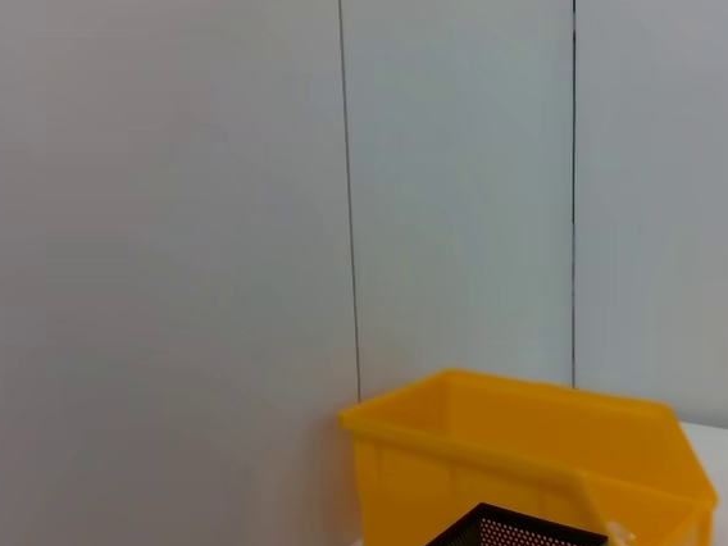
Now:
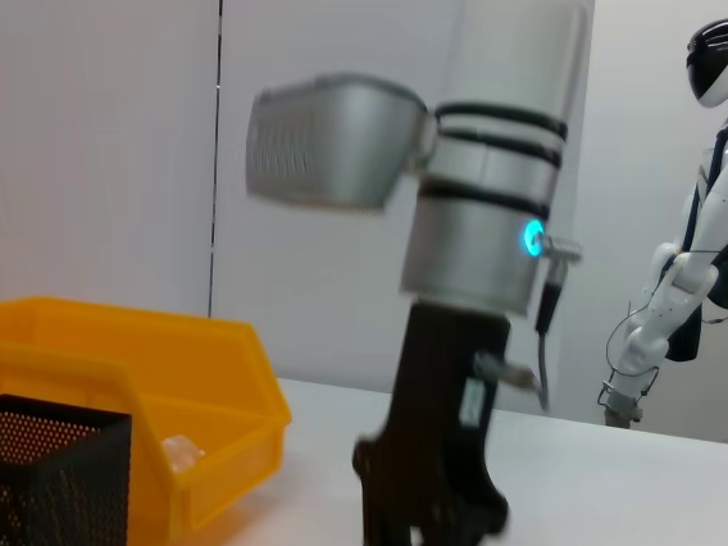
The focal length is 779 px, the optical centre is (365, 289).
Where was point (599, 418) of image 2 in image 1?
out of view
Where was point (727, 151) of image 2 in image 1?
out of view
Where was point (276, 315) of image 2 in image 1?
[644, 353]
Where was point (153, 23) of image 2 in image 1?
[515, 87]
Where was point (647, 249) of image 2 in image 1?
out of view
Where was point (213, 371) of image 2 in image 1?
[629, 448]
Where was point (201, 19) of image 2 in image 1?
[554, 68]
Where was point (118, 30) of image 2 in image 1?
[488, 104]
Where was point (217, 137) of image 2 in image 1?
[572, 179]
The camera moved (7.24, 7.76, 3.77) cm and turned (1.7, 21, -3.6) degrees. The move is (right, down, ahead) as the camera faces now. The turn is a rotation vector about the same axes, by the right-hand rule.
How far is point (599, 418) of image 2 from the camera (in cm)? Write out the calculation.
Match in image 1: out of view, so can't triangulate
Estimated depth ≈ 249.1 cm
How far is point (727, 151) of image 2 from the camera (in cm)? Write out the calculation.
Match in image 1: out of view, so can't triangulate
Estimated depth ≈ 182.5 cm
